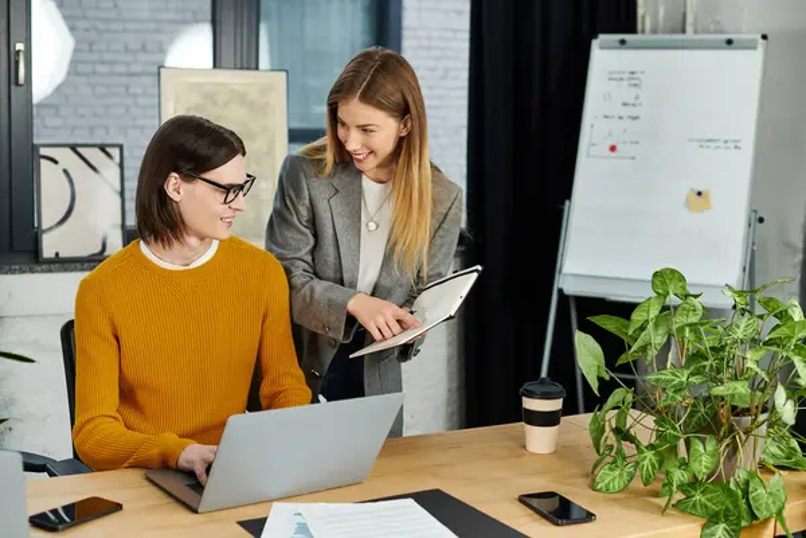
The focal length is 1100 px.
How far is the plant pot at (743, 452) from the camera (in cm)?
172.7
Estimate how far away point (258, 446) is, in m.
1.629
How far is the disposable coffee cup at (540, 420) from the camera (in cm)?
199.1
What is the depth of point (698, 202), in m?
3.574
